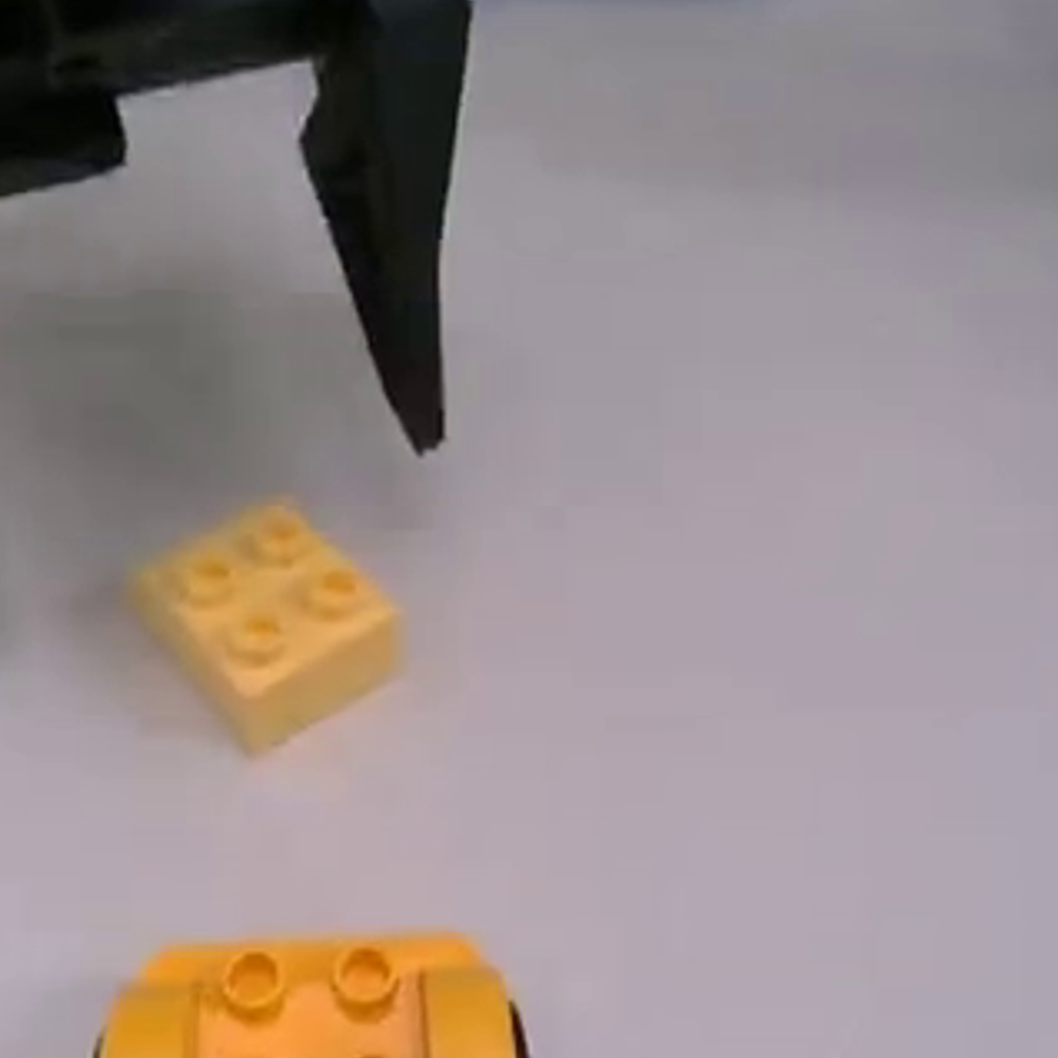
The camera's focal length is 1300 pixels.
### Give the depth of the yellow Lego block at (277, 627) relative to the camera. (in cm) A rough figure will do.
23 cm

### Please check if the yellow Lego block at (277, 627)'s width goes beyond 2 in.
No

